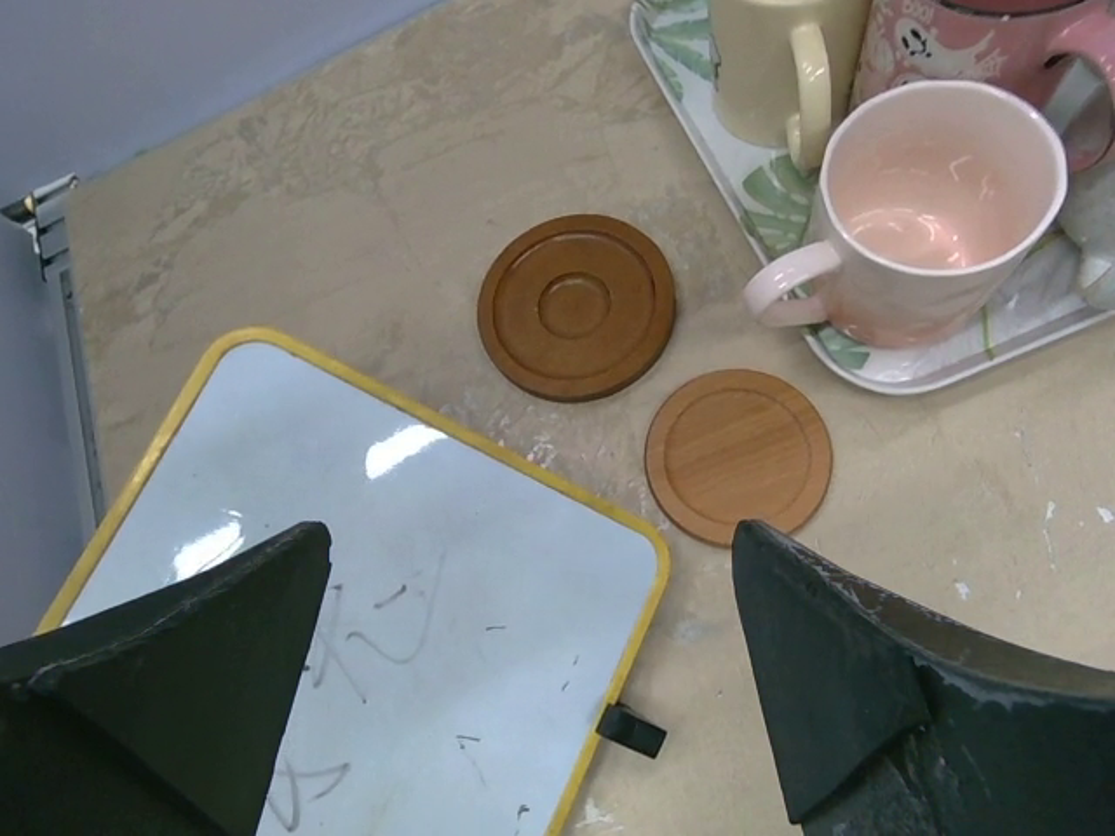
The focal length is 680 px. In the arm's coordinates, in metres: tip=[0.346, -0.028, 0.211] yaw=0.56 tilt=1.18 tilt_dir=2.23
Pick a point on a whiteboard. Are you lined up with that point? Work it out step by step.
Whiteboard: at (490, 605)
Spot straight below the gripper: (626, 601)
Offset right in the image ~ -0.052 m
Offset up in the image ~ -0.003 m
Image right, in the arm's axes = (cos(yaw), sin(yaw)) = (cos(0.56), sin(0.56)) = (0.847, 0.531)
Image up, in the arm's axes = (-sin(yaw), cos(yaw)) = (-0.531, 0.847)
Move = offset right * image right + offset up * image up = -0.052 * (0.847, 0.531) + (-0.003) * (-0.531, 0.847) = (-0.042, -0.030) m
New position = tip + move = (0.346, -0.028) + (-0.042, -0.030) = (0.304, -0.058) m
Distance to move = sqrt((-0.042)**2 + (-0.030)**2) = 0.052 m
Lined up (within 0.02 m)? 0.052 >= 0.02, so no
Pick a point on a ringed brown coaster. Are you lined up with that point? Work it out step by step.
Ringed brown coaster: at (575, 312)
Spot straight below the gripper: (626, 601)
Offset right in the image ~ -0.026 m
Offset up in the image ~ 0.157 m
Image right, in the arm's axes = (cos(yaw), sin(yaw)) = (cos(0.56), sin(0.56)) = (0.847, 0.531)
Image up, in the arm's axes = (-sin(yaw), cos(yaw)) = (-0.531, 0.847)
Move = offset right * image right + offset up * image up = -0.026 * (0.847, 0.531) + 0.157 * (-0.531, 0.847) = (-0.105, 0.119) m
New position = tip + move = (0.346, -0.028) + (-0.105, 0.119) = (0.241, 0.091) m
Distance to move = sqrt((-0.105)**2 + 0.119**2) = 0.159 m
Lined up (within 0.02 m)? 0.159 >= 0.02, so no
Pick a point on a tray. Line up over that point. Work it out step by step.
Tray: at (1035, 312)
Spot straight below the gripper: (626, 601)
Offset right in the image ~ 0.202 m
Offset up in the image ~ 0.136 m
Image right, in the arm's axes = (cos(yaw), sin(yaw)) = (cos(0.56), sin(0.56)) = (0.847, 0.531)
Image up, in the arm's axes = (-sin(yaw), cos(yaw)) = (-0.531, 0.847)
Move = offset right * image right + offset up * image up = 0.202 * (0.847, 0.531) + 0.136 * (-0.531, 0.847) = (0.099, 0.222) m
New position = tip + move = (0.346, -0.028) + (0.099, 0.222) = (0.445, 0.194) m
Distance to move = sqrt(0.099**2 + 0.222**2) = 0.243 m
Lined up before moving (within 0.02 m)? 0.243 >= 0.02, so no
